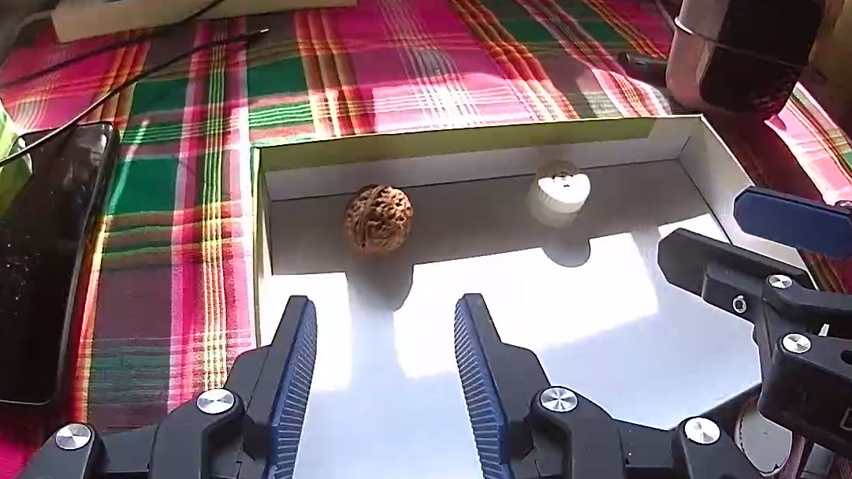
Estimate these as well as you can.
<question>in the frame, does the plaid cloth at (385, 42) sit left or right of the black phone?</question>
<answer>Right</answer>
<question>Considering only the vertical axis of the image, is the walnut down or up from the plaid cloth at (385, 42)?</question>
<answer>Down</answer>
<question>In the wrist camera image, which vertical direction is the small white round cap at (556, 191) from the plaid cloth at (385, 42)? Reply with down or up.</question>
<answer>Down</answer>
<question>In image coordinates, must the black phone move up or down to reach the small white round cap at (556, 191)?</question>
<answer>Up</answer>
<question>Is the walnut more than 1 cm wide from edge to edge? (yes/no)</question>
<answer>Yes</answer>
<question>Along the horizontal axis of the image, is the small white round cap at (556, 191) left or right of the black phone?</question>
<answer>Right</answer>
